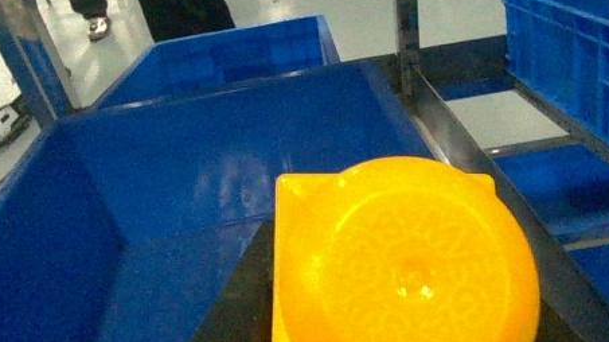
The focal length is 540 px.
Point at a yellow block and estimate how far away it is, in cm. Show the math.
Location: (402, 296)
Edges: (273, 294), (539, 294)
Size in pixels = 539 - 273 = 266 px
Real size: about 3.1 cm
Depth = focal length * real size / size in pixels = 540 * 3.1 / 266 = 6.3 cm
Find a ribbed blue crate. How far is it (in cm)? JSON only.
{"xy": [582, 54], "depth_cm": 70.9}
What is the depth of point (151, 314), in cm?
53.6
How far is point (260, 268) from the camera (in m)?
0.079
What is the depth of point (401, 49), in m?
0.955
